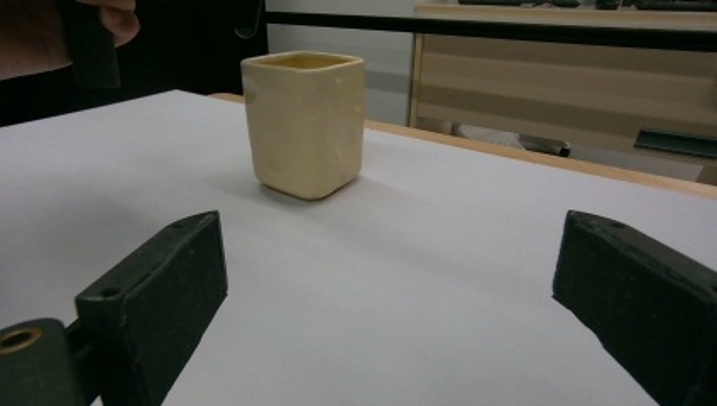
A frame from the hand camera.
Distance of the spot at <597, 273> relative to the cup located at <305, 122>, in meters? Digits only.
0.227
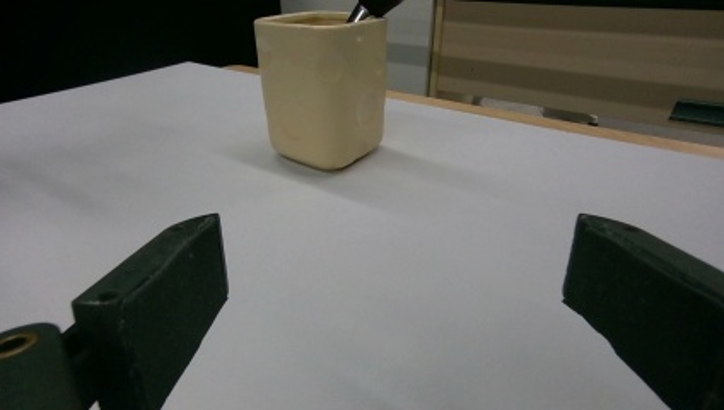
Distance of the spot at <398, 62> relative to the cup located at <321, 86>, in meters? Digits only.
1.371
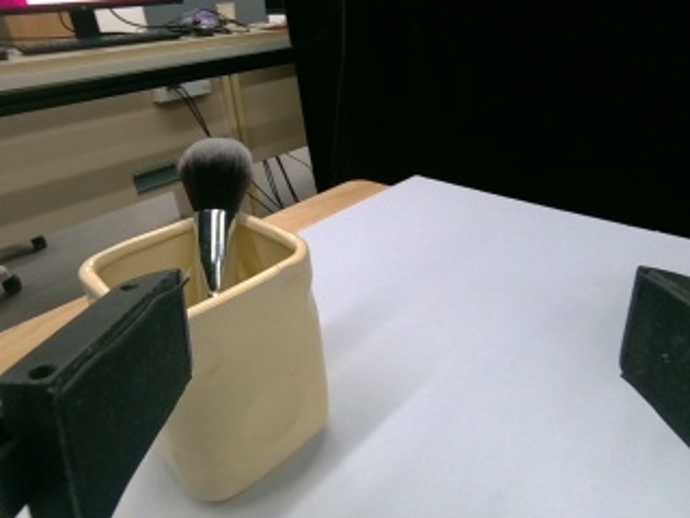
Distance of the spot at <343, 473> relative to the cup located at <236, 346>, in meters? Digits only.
0.094
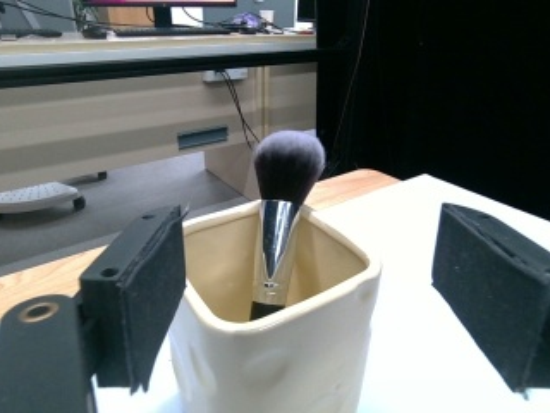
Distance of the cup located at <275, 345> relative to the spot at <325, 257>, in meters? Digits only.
0.067
